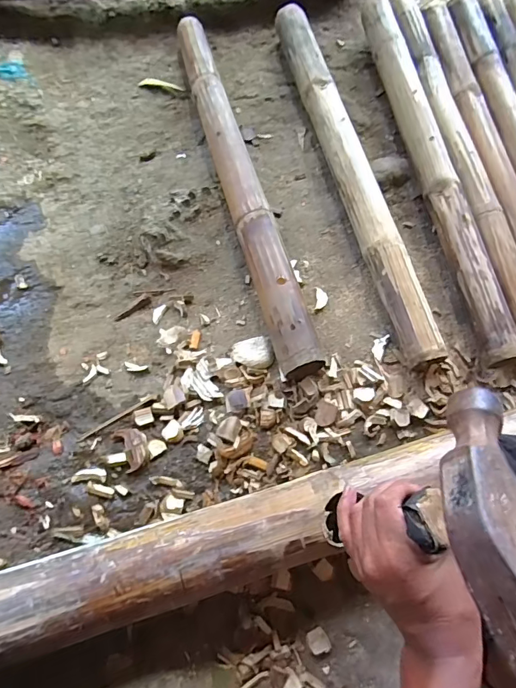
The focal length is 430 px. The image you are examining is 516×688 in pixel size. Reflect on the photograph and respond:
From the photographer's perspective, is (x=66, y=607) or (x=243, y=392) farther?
(x=243, y=392)

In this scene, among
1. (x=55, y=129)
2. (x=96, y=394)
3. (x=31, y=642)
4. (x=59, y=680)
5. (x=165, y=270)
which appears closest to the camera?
(x=31, y=642)

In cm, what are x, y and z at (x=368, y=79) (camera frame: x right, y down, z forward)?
(19.0, -45.6, 73.6)

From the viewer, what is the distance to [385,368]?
519mm

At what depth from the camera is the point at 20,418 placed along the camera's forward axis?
0.50 meters

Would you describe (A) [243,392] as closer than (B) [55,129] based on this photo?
Yes

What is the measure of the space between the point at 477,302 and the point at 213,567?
1.358ft

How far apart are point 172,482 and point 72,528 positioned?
0.11 metres

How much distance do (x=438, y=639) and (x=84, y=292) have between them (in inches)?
20.54

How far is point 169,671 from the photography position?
0.41 meters

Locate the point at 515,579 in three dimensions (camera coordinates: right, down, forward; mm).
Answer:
(111, 102, 184)

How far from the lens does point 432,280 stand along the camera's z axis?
58.3cm

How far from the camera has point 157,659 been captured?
16.37 inches

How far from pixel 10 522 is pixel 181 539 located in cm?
20.4

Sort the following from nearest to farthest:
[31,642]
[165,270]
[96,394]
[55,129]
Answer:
[31,642], [96,394], [165,270], [55,129]

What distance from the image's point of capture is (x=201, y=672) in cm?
42.0

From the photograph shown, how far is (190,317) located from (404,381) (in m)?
0.28

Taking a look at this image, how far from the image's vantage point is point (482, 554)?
0.20 metres

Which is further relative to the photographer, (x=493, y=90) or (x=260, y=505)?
(x=493, y=90)

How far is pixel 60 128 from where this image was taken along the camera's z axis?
66.5 cm

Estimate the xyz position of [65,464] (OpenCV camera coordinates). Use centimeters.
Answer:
(-21.5, 13.4, 47.7)

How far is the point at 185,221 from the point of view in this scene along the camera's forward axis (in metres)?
0.58

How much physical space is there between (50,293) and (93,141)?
26.6 centimetres
